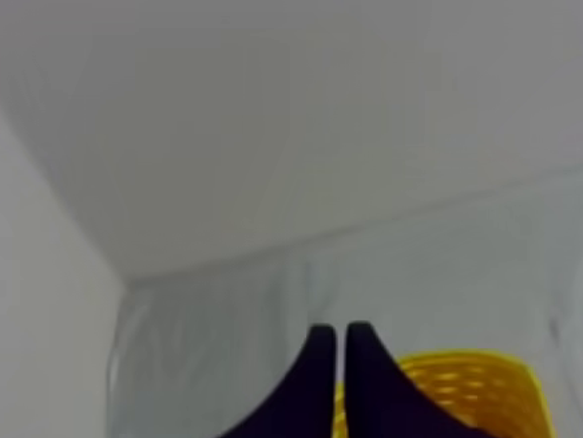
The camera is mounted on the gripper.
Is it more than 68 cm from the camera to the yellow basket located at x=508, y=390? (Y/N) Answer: N.
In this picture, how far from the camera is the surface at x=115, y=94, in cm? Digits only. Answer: 51.4
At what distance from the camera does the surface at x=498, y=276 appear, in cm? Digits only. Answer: 54.8
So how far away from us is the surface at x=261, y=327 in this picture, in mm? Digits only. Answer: 611
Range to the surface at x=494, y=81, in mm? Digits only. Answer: 523
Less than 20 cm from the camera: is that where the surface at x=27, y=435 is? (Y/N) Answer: N.
